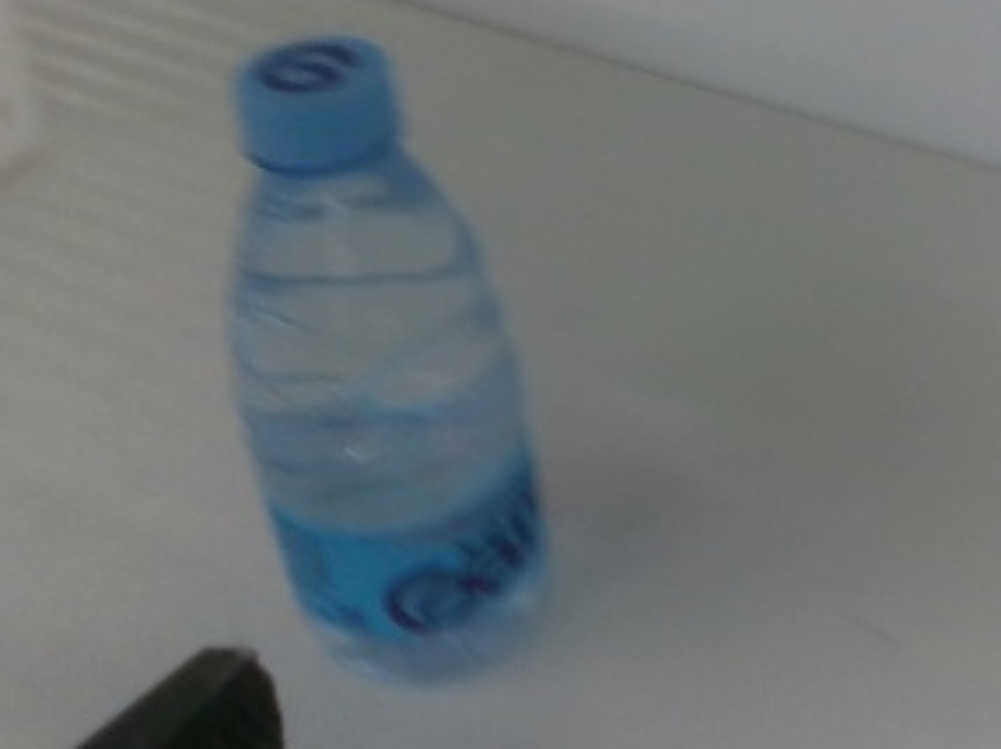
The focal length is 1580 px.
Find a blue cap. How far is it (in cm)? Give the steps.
Position in the image: (316, 110)
Edge pixels: (239, 116), (392, 96)
Apparent span = sqrt((392 - 239)**2 + (116 - 96)**2) = 154 px
Actual span ~ 3.0 cm
Depth = focal length * actual span / apparent span = 1580 * 3.0 / 154 = 30.8 cm
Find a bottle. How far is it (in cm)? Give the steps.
Position in the image: (379, 390)
Edge pixels: (240, 396), (503, 324)
Apparent span = sqrt((503 - 240)**2 + (396 - 324)**2) = 273 px
Actual span ~ 5.9 cm
Depth = focal length * actual span / apparent span = 1580 * 5.9 / 273 = 34.1 cm
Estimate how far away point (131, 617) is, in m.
0.427
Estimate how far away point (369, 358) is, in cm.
33.5
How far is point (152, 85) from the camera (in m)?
0.636
